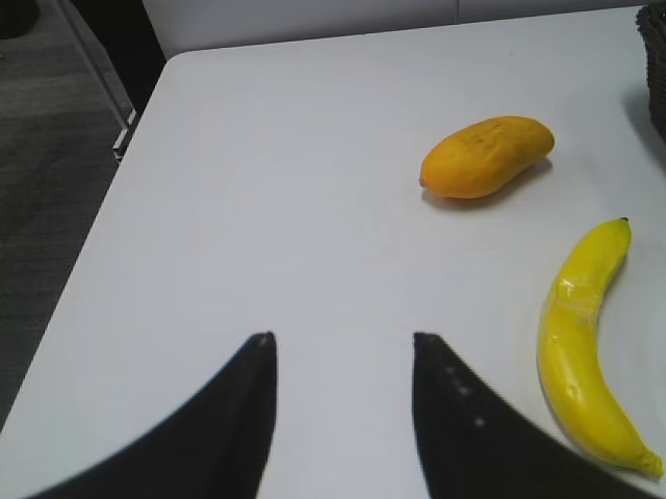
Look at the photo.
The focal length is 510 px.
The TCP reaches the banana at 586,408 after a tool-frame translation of thirteen centimetres right, eleven centimetres down and twelve centimetres forward.
